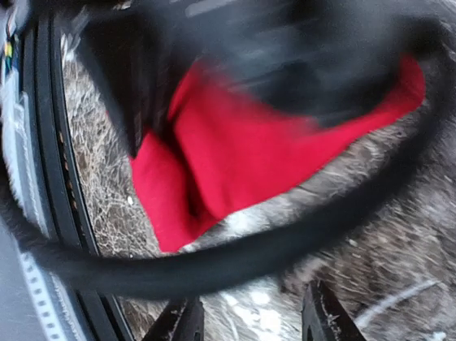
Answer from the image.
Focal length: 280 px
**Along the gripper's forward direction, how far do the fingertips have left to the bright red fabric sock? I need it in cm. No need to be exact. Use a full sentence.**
Moving straight along its axis, the tool tip reaches the level of the bright red fabric sock after 7 centimeters.

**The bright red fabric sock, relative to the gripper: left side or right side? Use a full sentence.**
To grasp the bright red fabric sock, the jaws have to slide left.

